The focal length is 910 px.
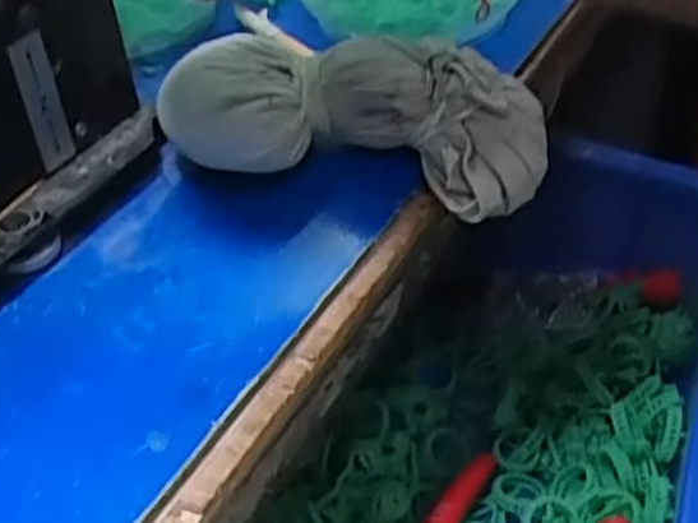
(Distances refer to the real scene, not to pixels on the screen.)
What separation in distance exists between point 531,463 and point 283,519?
11.7 centimetres

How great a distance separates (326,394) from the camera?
311mm

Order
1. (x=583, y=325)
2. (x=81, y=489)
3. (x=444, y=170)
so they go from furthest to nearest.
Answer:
(x=583, y=325) → (x=444, y=170) → (x=81, y=489)

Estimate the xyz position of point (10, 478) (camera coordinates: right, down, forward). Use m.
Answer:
(-0.096, 0.061, 0.256)

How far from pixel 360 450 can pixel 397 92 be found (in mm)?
166

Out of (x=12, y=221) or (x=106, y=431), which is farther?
(x=12, y=221)

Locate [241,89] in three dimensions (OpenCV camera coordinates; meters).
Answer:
(-0.037, -0.059, 0.315)

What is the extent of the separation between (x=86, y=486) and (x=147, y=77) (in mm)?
204

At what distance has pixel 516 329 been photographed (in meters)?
0.454

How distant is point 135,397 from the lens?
0.272m

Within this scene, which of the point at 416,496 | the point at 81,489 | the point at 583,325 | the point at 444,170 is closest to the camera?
the point at 81,489

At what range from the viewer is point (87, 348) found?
0.940 ft

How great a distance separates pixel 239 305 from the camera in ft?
0.999

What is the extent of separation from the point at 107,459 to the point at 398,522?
0.163 meters

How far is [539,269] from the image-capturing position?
1.500 feet

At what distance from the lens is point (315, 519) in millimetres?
379

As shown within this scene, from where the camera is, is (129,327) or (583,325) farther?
(583,325)

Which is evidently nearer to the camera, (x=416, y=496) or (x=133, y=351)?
(x=133, y=351)

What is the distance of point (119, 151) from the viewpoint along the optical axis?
335mm

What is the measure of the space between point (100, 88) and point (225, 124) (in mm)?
49

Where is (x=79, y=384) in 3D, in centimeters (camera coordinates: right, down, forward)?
(-8.3, 3.8, 27.9)

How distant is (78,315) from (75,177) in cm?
5.9

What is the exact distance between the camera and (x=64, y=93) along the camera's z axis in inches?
12.46
